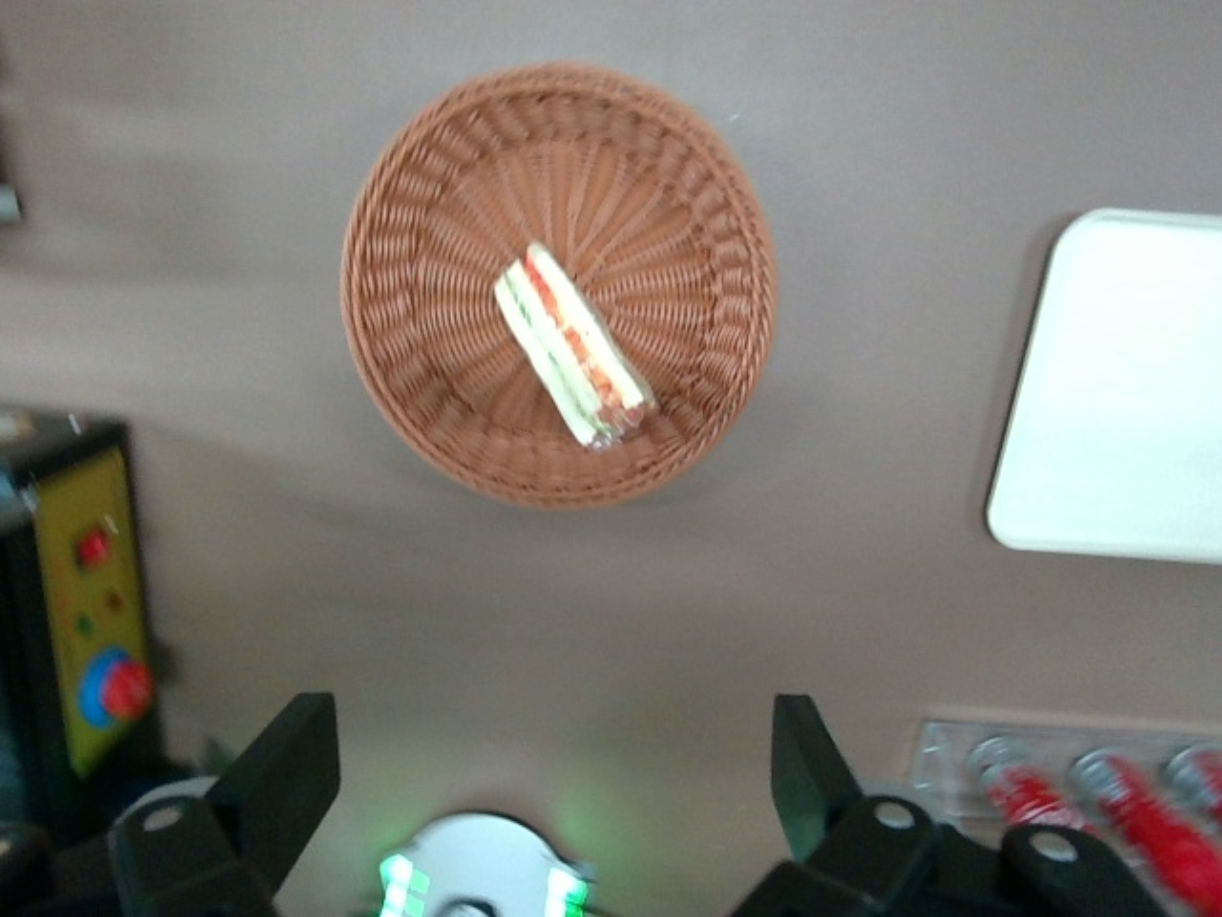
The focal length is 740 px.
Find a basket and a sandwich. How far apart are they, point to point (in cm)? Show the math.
Basket: at (428, 190), depth ≈ 50.3 cm
Sandwich: at (573, 346), depth ≈ 47.0 cm
Difference in the image plane ≈ 15.1 cm
Depth difference = 50.3 − 47.0 = 3.3 cm
Total distance = √(difference in the image plane² + depth difference²) = √(15.1² + 3.3²) = 15.5 cm
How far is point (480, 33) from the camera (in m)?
0.493
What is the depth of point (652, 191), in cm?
51.3
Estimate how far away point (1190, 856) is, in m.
0.580
